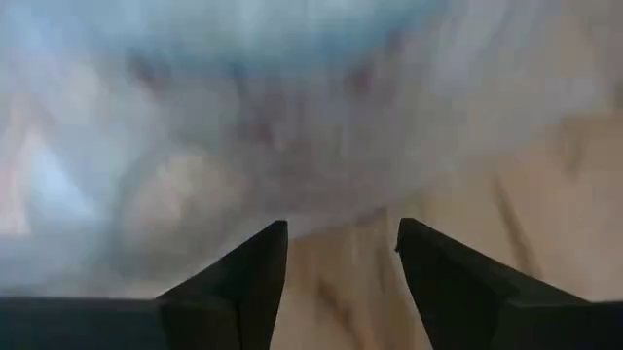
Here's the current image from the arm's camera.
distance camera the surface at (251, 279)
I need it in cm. approximately 6.4cm
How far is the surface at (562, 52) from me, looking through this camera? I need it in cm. approximately 16.8cm
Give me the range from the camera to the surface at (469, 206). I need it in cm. approximately 14.7cm
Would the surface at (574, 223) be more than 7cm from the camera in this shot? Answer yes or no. yes
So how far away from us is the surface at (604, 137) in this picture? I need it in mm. approximately 151mm
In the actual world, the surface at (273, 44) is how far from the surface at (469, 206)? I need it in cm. approximately 14.2cm
